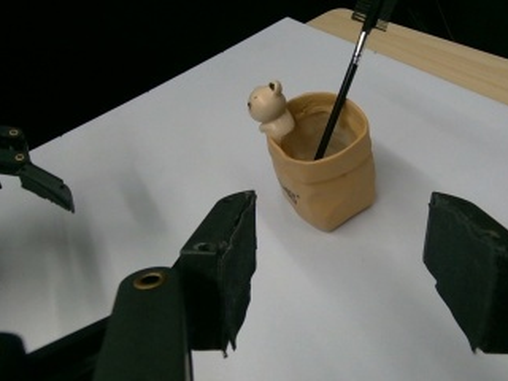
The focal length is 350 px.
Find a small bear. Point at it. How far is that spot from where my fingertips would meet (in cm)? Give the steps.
Where the fingertips would meet: pixel (334, 216), depth: about 11.2 cm
Small bear: pixel (267, 102), depth: about 22.8 cm
Forward = object depth - fingertip depth = 22.8 - 11.2 = 11.6 cm
Right of the fingertips: about -3.5 cm
Down from the fingertips: about -6.7 cm
Distance = sqrt(forward^2 + right^2 + down^2) = sqrt(11.6^2 + (-3.5)^2 + (-6.7)^2) = 13.8 cm
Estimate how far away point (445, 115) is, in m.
0.324
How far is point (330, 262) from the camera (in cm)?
24.9
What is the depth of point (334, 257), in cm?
25.1
